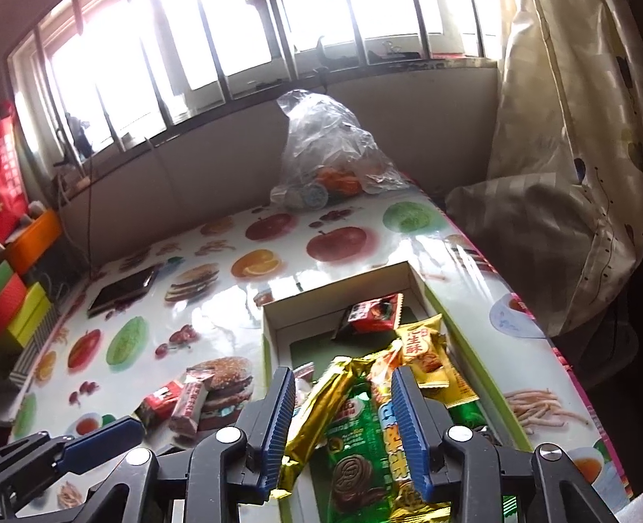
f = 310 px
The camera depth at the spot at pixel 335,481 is 15.7 cm.
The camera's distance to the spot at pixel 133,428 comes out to 13.6 cm.
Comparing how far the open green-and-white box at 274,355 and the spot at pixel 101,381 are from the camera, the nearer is the open green-and-white box at 274,355.
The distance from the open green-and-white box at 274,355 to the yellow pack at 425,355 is 13.5 cm.
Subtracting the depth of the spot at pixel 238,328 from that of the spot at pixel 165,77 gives 22.6 cm.
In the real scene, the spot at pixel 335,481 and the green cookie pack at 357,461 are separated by 2.0 cm, point to point.
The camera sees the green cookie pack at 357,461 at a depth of 16.4 cm.
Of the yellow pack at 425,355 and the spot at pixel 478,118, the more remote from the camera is the spot at pixel 478,118.
